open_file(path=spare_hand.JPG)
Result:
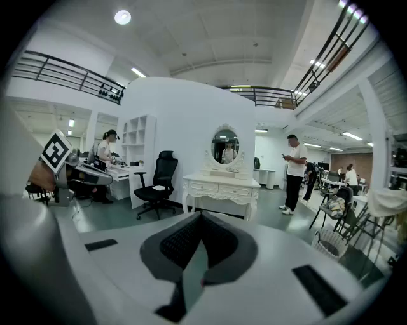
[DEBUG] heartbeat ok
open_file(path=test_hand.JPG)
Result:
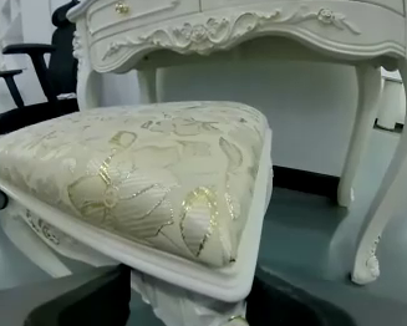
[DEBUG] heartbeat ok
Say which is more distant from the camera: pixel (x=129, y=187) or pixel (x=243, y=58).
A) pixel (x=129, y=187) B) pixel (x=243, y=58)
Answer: B) pixel (x=243, y=58)
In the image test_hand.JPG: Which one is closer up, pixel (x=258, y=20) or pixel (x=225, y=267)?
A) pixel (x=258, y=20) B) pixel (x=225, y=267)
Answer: B) pixel (x=225, y=267)
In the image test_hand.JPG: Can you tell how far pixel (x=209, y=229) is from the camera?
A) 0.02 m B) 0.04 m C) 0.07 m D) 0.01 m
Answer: C) 0.07 m
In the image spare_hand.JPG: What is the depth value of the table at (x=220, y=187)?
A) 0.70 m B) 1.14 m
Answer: B) 1.14 m
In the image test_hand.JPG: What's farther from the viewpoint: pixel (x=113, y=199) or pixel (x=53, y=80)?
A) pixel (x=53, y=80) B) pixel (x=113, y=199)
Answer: A) pixel (x=53, y=80)
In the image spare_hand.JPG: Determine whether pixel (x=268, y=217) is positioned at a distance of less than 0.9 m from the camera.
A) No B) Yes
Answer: A) No
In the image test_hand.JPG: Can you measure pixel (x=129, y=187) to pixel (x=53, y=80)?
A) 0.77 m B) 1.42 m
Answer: B) 1.42 m
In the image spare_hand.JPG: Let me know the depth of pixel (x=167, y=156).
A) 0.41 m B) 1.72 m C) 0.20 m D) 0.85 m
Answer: B) 1.72 m
